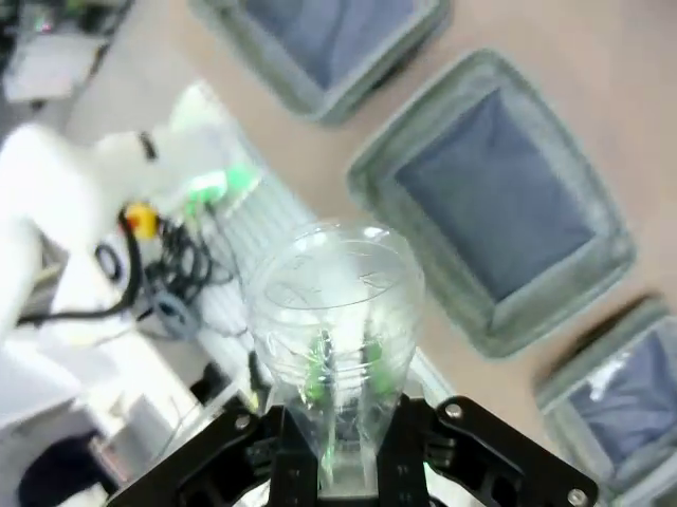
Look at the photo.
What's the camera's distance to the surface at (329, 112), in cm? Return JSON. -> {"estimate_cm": 39.6}
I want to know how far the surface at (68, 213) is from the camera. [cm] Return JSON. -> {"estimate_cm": 39.5}
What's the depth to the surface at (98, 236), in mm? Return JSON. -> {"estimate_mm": 433}
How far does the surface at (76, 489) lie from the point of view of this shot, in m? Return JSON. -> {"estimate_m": 1.067}
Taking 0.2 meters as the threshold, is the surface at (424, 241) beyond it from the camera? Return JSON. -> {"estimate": true}
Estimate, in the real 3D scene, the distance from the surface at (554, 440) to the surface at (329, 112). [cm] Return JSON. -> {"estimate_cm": 48.4}
